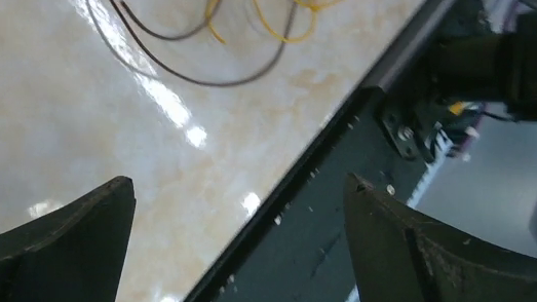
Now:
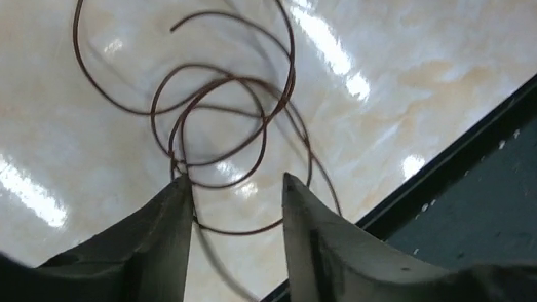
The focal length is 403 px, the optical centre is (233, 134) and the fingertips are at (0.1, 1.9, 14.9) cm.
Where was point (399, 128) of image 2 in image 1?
[292, 116]
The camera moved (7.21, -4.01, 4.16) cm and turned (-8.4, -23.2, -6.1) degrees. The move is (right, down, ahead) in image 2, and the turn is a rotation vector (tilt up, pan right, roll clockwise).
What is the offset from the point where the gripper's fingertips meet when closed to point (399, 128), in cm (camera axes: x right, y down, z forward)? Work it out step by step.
Match in image 1: (292, 116)
Lens distortion: small
Corrected for the turn = (292, 116) rotated by (8.4, 23.2, 6.1) degrees = (489, 65)
Shift in x = 489 - 399 = 90 px
Pixels from centre = 489 - 233 = 256 px
Depth = (focal length * move right - pixels from centre * move ahead) / shift = (403 * 7.21 - 256 * 4.16) / 90 = (2905.63 - 1064.96) / 90 = 1840.67 / 90 = 20.5 cm
Right of the camera = (x - centre x) * depth / focal length = (399 - 233) * 20.5 / 403 = 8.4 cm
Down from the camera = (y - centre y) * depth / focal length = (128 - 134) * 20.5 / 403 = -0.3 cm
Offset = (right, down, depth) - fingertips = (8.4, -0.3, 20.5) - (0.1, 1.9, 14.9) = (8.3, -2.2, 5.6) cm
Is that point where the fingertips would close? no
